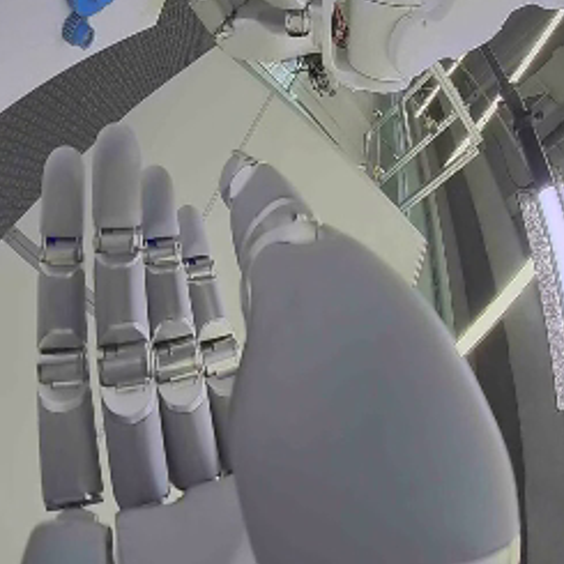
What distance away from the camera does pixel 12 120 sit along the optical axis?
0.179 meters

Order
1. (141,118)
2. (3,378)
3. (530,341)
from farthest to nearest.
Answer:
1. (530,341)
2. (141,118)
3. (3,378)

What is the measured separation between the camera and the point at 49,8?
0.143 metres

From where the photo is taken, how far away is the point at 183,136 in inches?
43.74

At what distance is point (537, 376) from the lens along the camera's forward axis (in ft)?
5.811

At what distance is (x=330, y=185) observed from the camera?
1.309 m

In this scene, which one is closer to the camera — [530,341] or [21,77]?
[21,77]

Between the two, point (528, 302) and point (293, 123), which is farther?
point (528, 302)

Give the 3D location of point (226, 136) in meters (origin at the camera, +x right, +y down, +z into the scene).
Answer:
(-0.222, -0.471, 1.202)

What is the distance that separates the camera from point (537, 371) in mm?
1777

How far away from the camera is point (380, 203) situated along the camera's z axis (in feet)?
4.507

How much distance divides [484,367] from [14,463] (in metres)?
2.835

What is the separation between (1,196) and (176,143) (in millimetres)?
967

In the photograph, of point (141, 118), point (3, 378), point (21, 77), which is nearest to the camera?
point (21, 77)

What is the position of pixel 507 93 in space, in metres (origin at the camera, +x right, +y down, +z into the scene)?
(0.544, -0.364, 0.586)

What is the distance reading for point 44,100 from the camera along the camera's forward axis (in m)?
0.206

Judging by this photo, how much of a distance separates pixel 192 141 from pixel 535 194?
1113mm

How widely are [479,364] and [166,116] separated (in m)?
2.571

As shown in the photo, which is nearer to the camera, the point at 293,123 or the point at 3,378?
the point at 3,378

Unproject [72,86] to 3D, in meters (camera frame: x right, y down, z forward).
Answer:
(-0.200, -0.152, 0.236)

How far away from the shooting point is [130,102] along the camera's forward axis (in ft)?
1.315

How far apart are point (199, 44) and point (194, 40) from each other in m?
0.055
